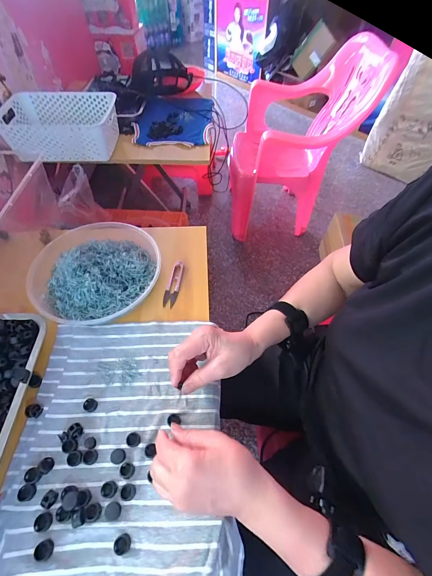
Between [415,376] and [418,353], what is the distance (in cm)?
1.9

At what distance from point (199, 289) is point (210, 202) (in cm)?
100.2

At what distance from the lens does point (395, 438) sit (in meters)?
0.228

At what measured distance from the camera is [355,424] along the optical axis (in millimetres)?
275

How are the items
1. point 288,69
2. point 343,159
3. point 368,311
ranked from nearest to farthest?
point 368,311
point 343,159
point 288,69

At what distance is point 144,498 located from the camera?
32.8 cm

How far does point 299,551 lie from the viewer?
0.847 feet

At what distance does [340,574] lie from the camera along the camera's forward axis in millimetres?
251

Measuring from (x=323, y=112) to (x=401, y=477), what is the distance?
1.255 metres

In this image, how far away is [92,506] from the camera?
318 mm

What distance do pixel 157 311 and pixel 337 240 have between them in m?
0.665

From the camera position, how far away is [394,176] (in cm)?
152.7

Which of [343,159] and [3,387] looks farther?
[343,159]

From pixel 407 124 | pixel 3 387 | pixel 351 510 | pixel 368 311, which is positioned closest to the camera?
pixel 368 311

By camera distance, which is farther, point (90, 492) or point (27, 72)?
point (27, 72)

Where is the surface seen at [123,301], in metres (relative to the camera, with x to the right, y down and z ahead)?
(-0.156, 0.022, 0.456)

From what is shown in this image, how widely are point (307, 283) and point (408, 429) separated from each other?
0.246 metres

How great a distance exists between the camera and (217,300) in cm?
111.2

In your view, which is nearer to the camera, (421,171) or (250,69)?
(421,171)

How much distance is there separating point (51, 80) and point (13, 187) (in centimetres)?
51.4

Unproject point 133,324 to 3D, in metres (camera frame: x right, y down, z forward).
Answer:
(-0.139, 0.062, 0.455)

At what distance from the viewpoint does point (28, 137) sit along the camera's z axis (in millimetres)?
744

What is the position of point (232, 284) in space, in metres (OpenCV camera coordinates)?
(0.071, -0.014, 1.158)
